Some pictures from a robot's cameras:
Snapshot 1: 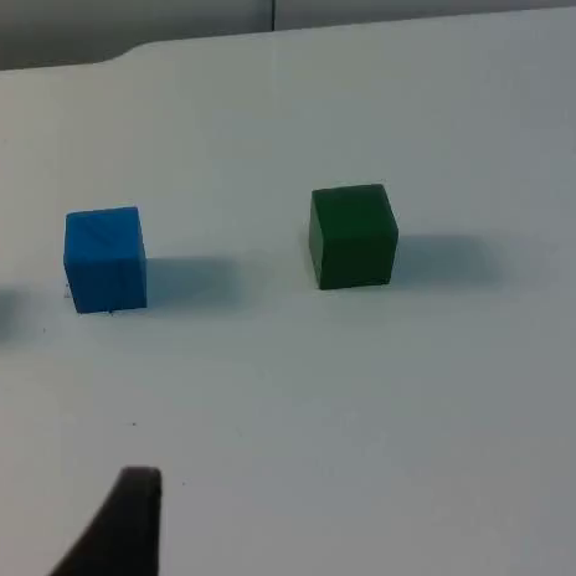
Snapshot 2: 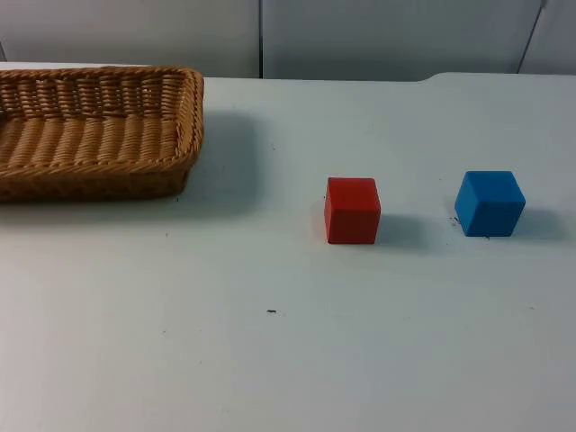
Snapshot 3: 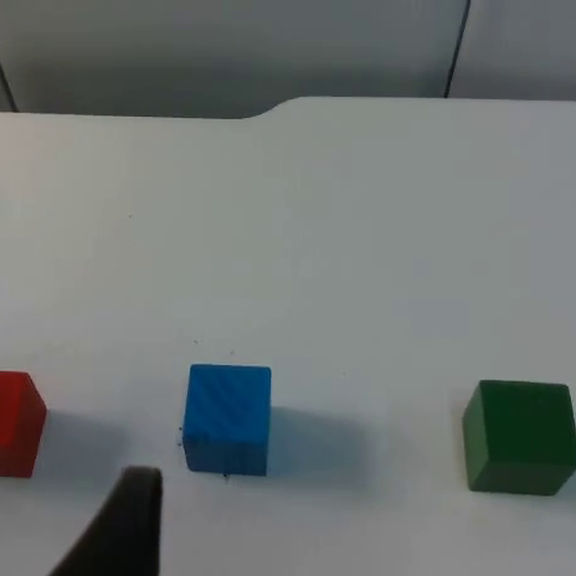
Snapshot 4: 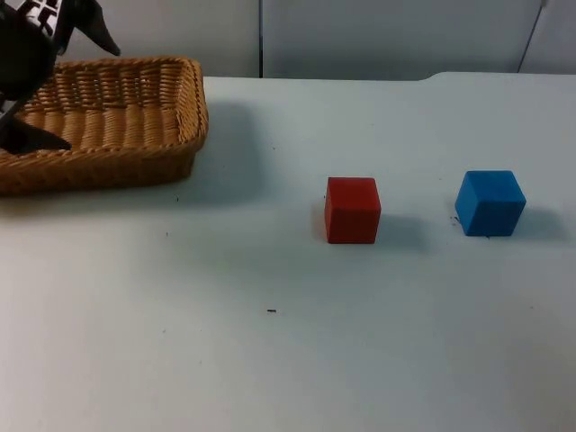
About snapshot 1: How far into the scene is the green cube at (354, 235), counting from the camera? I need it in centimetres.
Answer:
The green cube at (354, 235) sits about 48.3 cm away.
